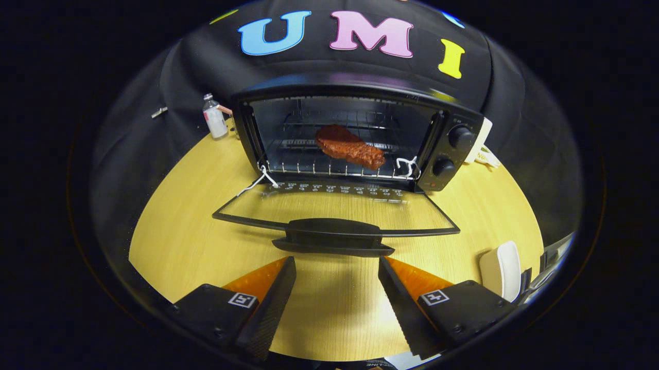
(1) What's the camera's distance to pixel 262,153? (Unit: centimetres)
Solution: Depth: 23.9 cm.
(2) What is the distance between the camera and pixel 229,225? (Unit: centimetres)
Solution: 23.5 cm.
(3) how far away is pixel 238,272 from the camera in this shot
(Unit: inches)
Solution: The camera is 7.1 in from pixel 238,272.
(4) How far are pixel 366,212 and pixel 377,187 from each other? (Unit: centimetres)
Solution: 6.5 cm or so.
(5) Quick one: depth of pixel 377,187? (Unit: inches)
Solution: Approximately 11.7 in.
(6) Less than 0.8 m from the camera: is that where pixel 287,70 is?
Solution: yes
